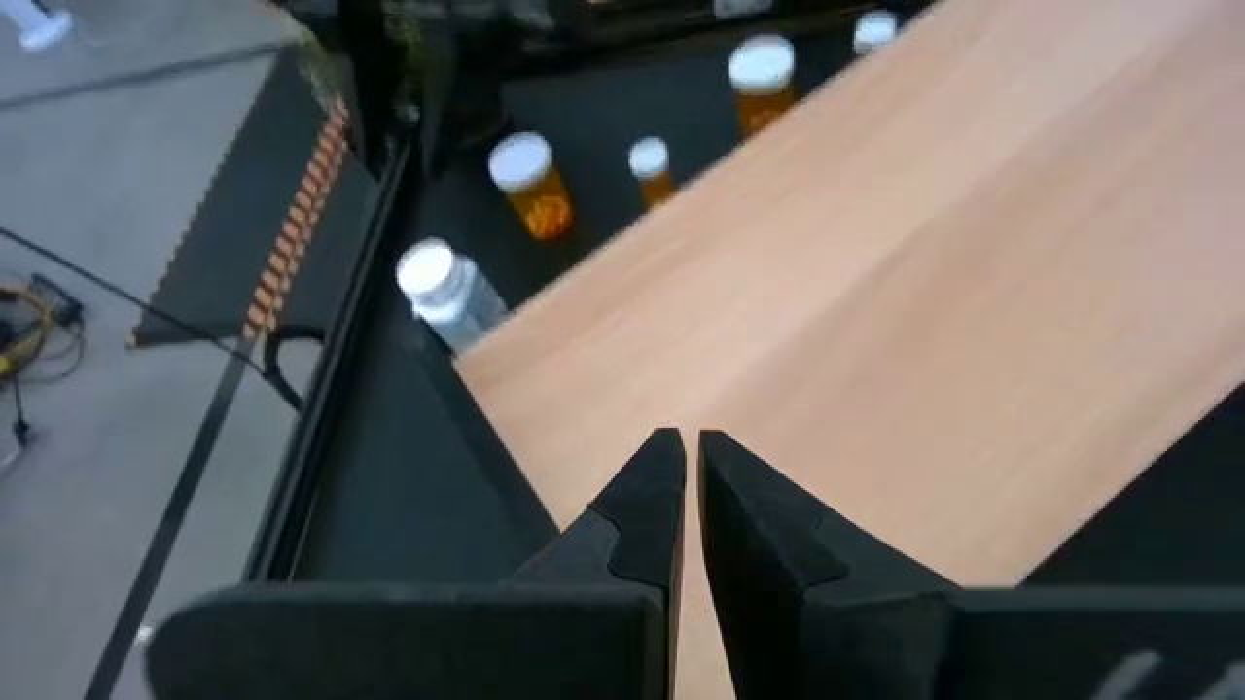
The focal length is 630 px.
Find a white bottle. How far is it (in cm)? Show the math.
Location: (452, 294)
Endpoints: (422, 318), (474, 265)
Apparent size = √((474 − 422)² + (318 − 265)²) = 74 px
Real size ≈ 4.8 cm
Depth = focal length × real size / apparent size = 630 × 4.8 / 74 = 40.9 cm
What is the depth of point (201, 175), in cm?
220.5
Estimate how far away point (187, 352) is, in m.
1.758
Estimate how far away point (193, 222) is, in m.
2.069
